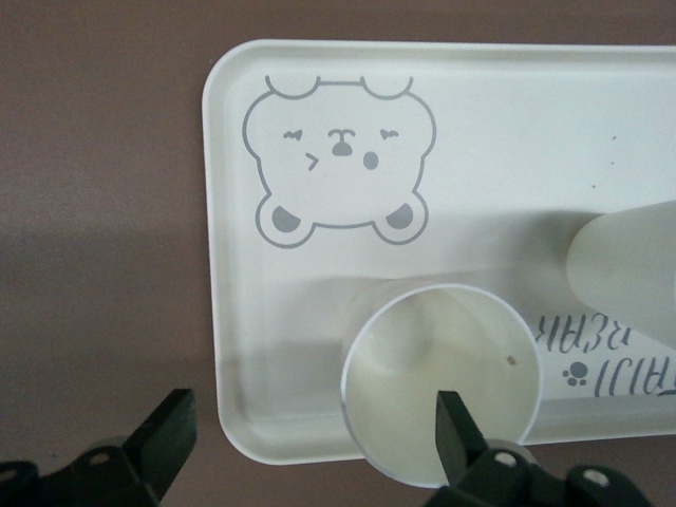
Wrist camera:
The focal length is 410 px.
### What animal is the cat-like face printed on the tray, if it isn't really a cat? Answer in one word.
Bear

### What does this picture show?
A white tray with a printed cartoon face sits on a brown surface, with an open white cup and another pale cup-like object on it and black gripper fingers at the bottom.

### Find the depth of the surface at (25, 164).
The surface at (25, 164) sits about 20.8 cm away.

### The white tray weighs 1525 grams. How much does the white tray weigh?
1525 grams

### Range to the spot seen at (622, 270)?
It's roughly 18.8 cm from the lens.

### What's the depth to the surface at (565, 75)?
Looks like 22.6 cm.

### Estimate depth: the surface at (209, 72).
The camera is 21.3 cm from the surface at (209, 72).

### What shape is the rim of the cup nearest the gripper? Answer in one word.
Round

